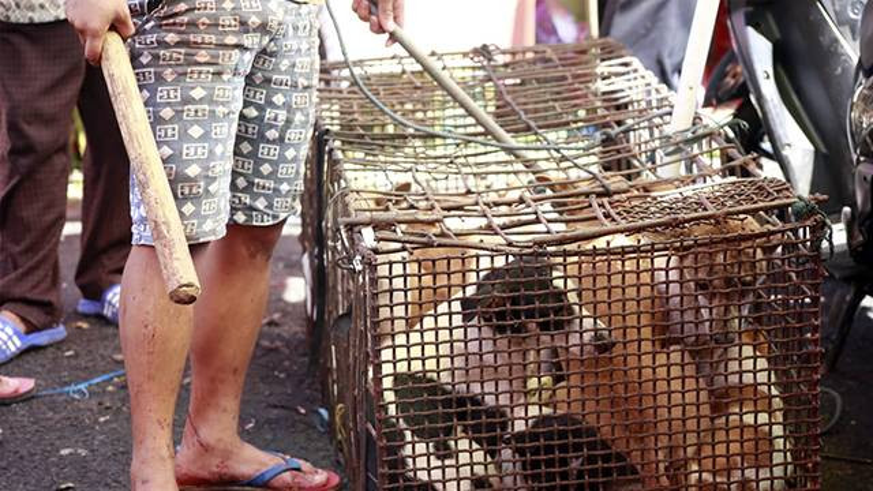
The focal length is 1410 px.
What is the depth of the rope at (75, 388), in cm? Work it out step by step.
Endpoints: (33, 396), (124, 371)
Real size ≈ 29.4 cm
Size in the image = sqrt((124 - 33)^2 + (396 - 371)^2) = 94 px
Depth = focal length * real size / size in the image = 1410 * 29.4 / 94 = 441.0 cm
